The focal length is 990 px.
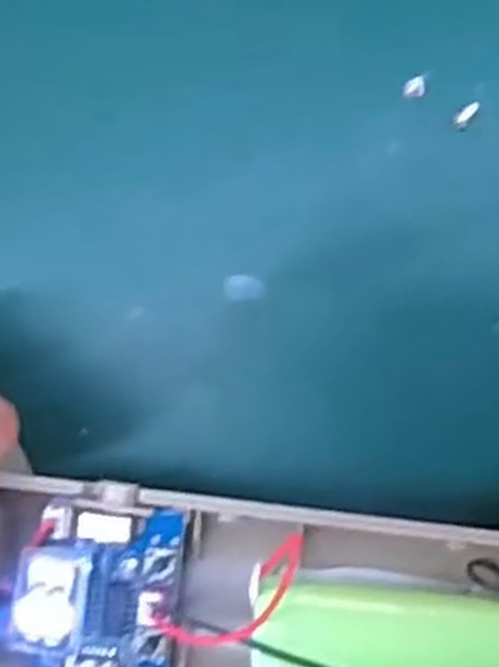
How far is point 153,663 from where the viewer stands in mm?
161

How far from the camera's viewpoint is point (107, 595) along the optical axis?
0.161 meters

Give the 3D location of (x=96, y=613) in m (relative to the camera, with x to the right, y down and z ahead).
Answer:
(-0.024, 0.044, 0.161)

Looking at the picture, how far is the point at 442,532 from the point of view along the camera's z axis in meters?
0.156

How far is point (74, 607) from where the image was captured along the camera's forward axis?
15.2cm

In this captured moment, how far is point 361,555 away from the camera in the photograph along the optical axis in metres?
0.163

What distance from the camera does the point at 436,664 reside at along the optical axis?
153 millimetres

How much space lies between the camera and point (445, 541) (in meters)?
0.156

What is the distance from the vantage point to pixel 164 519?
0.530 feet

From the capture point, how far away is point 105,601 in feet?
0.529
